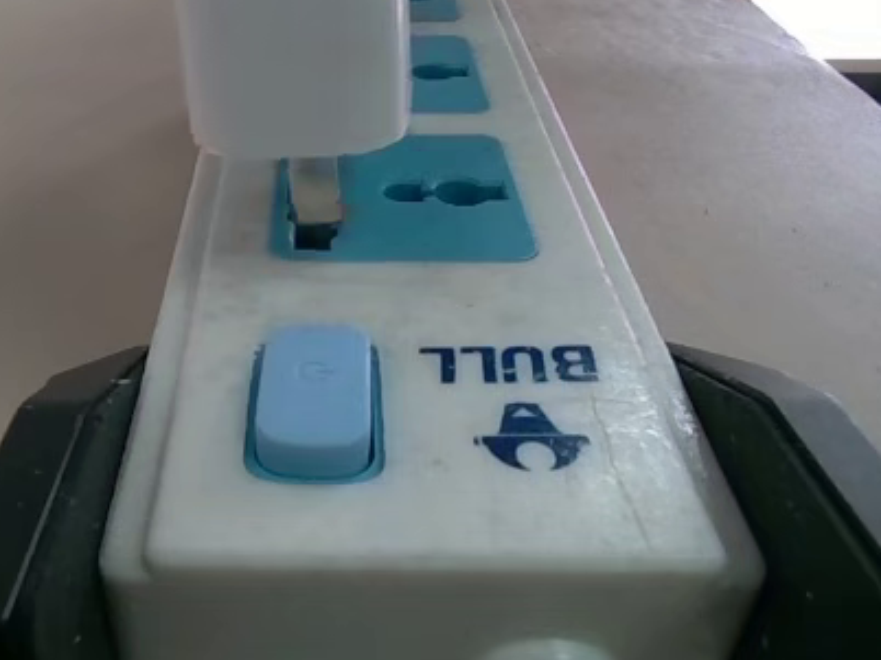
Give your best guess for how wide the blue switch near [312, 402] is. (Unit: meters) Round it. 0.01
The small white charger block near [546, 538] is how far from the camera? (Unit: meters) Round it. 0.07
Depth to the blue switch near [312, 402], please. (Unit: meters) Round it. 0.08
